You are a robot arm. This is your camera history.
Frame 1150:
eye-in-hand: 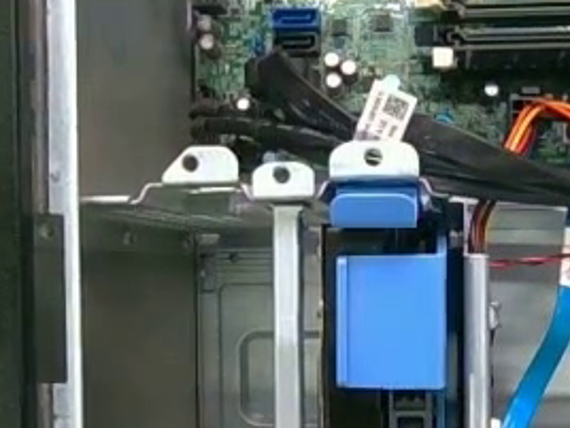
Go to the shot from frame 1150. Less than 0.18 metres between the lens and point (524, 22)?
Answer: nope
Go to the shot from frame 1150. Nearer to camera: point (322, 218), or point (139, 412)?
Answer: Point (322, 218) is closer.
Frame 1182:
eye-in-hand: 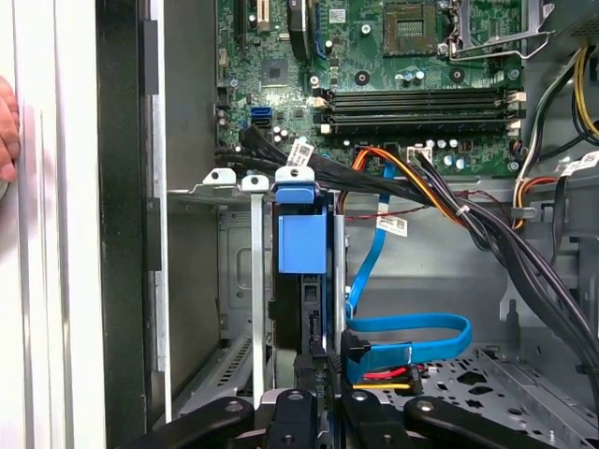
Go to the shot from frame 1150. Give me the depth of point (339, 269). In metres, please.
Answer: The depth is 0.166 metres.
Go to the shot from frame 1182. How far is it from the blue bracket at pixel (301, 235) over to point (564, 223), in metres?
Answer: About 0.189 metres, straight-line.
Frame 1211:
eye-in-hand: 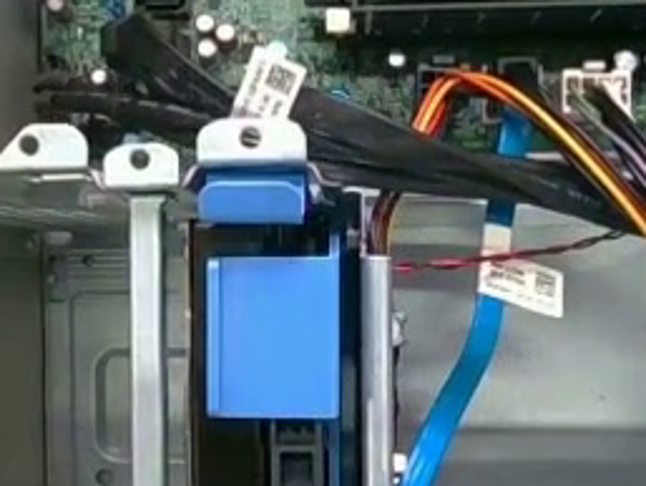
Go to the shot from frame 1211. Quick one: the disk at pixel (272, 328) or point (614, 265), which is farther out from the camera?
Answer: Looks like point (614, 265).
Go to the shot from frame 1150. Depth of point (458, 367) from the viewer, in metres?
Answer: That's 0.172 metres.
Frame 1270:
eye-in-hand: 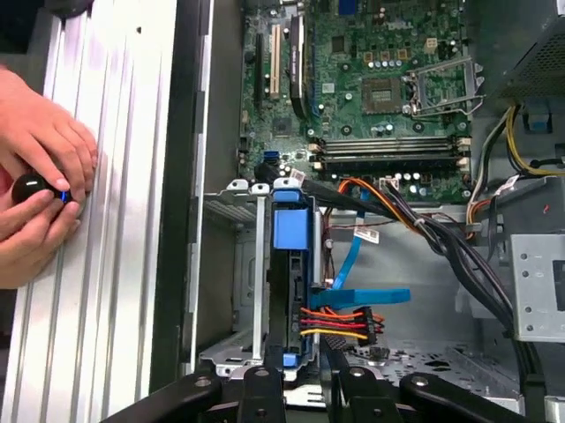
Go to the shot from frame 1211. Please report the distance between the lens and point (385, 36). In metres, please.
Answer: It's roughly 0.299 metres from the lens.
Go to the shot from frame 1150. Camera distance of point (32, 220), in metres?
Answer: Looks like 0.165 metres.
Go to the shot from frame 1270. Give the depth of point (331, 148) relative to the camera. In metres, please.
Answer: I'd estimate 0.379 metres.
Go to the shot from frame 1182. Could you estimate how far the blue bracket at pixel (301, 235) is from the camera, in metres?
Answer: Maybe 0.168 metres.
